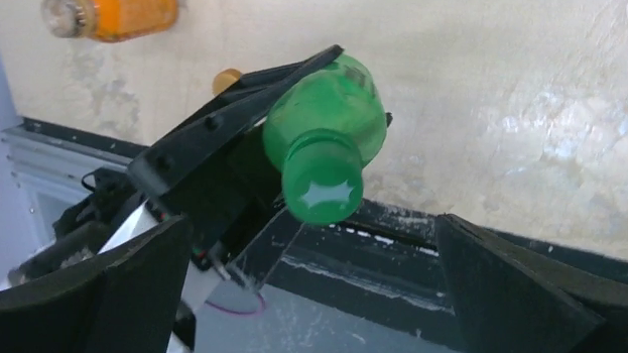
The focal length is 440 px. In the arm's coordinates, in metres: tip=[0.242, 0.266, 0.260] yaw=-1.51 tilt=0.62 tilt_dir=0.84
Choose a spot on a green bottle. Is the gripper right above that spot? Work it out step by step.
Green bottle: pixel (326, 123)
Going straight down, the gripper lands at: (448, 81)
Error right in the image ≈ -0.019 m
Error up in the image ≈ 0.019 m (as if seen from straight overhead; perspective puts the point's pixel below the landing spot)
Image right, in the arm's axes = (cos(yaw), sin(yaw)) = (cos(-1.51), sin(-1.51)) = (0.061, -0.998)
Image up, in the arm's axes = (-sin(yaw), cos(yaw)) = (0.998, 0.061)
Move = error right × image right + error up × image up = -0.019 × (0.061, -0.998) + 0.019 × (0.998, 0.061) = (0.018, 0.020) m
Target = tip + move = (0.242, 0.266) + (0.018, 0.020) = (0.260, 0.286) m
Distance to move = √(0.018² + 0.020²) = 0.027 m
Lined up (within 0.02 m)? 0.027 ≥ 0.02, so no
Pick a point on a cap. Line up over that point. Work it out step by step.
Cap: pixel (323, 166)
Going straight down, the gripper lands at: (448, 81)
Error right in the image ≈ -0.003 m
Error up in the image ≈ 0.016 m (as if seen from straight overhead; perspective puts the point's pixel below the landing spot)
Image right, in the arm's axes = (cos(yaw), sin(yaw)) = (cos(-1.51), sin(-1.51)) = (0.061, -0.998)
Image up, in the arm's axes = (-sin(yaw), cos(yaw)) = (0.998, 0.061)
Move = error right × image right + error up × image up = -0.003 × (0.061, -0.998) + 0.016 × (0.998, 0.061) = (0.016, 0.004) m
Target = tip + move = (0.242, 0.266) + (0.016, 0.004) = (0.258, 0.270) m
Distance to move = √(0.016² + 0.004²) = 0.016 m
Lined up before moving (within 0.02 m)? 0.016 < 0.02, so yes
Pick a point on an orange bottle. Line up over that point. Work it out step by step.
Orange bottle: pixel (118, 7)
Going straight down, the gripper lands at: (448, 81)
Error right in the image ≈ -0.272 m
Error up in the image ≈ 0.058 m
Image right, in the arm's axes = (cos(yaw), sin(yaw)) = (cos(-1.51), sin(-1.51)) = (0.061, -0.998)
Image up, in the arm's axes = (-sin(yaw), cos(yaw)) = (0.998, 0.061)
Move = error right × image right + error up × image up = -0.272 × (0.061, -0.998) + 0.058 × (0.998, 0.061) = (0.041, 0.275) m
Target = tip + move = (0.242, 0.266) + (0.041, 0.275) = (0.283, 0.541) m
Distance to move = √(0.041² + 0.275²) = 0.278 m
Lined up before moving (within 0.02 m)? 0.278 ≥ 0.02, so no
